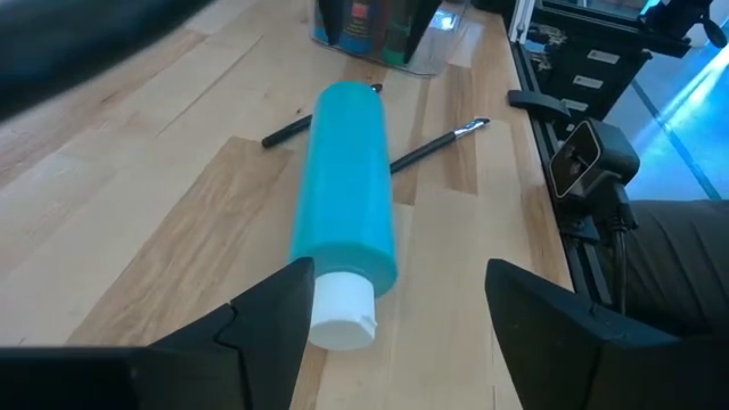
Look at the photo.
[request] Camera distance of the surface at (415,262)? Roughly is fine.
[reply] The camera is 0.21 m from the surface at (415,262).
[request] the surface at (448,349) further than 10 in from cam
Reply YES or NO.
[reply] NO
